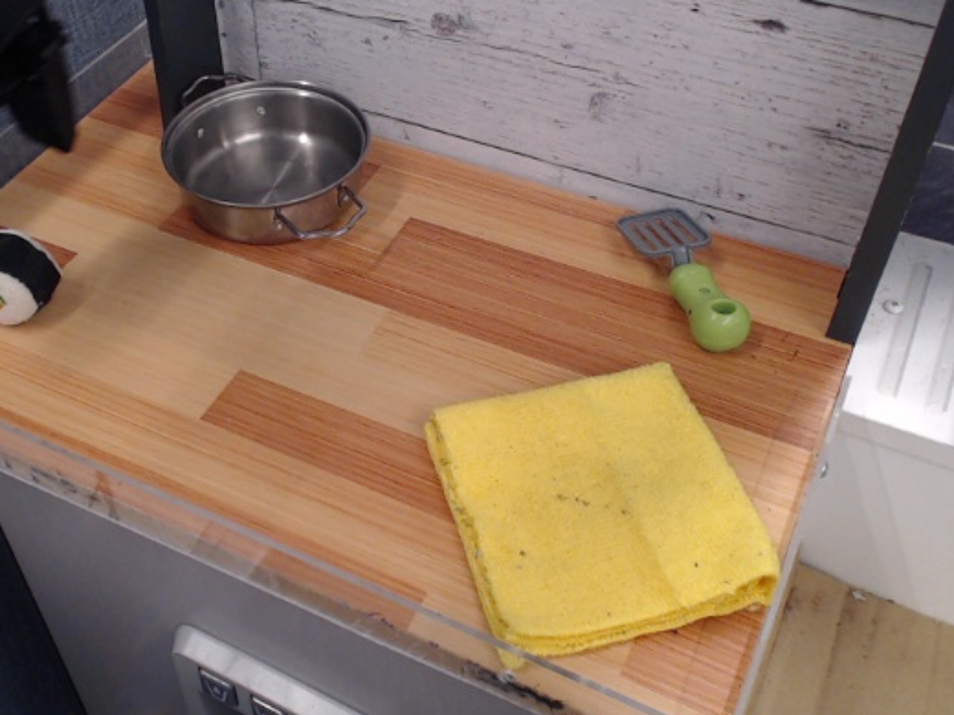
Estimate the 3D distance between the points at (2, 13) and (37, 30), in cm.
1.6
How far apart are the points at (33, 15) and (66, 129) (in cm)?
4.8
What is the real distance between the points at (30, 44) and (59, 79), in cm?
1.8
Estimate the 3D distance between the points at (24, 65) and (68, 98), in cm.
2.4
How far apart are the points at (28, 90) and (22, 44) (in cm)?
2.6
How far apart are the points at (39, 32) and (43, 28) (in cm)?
0.7
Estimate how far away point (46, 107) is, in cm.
45.6
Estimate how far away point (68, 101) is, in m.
0.460
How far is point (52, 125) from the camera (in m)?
0.465
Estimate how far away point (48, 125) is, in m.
0.467
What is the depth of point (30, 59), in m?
0.439
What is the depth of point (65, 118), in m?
0.463
